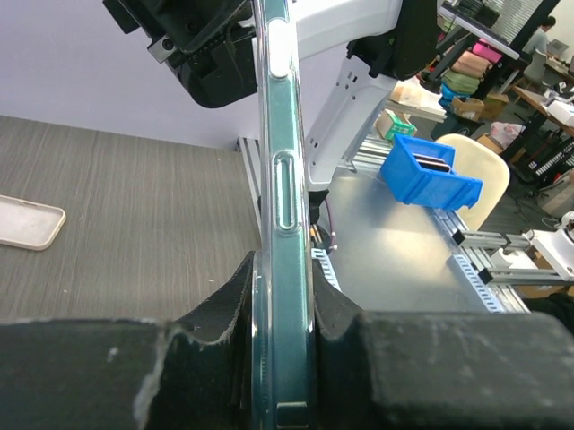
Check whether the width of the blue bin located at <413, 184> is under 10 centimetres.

no

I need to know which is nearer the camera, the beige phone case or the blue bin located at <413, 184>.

the beige phone case

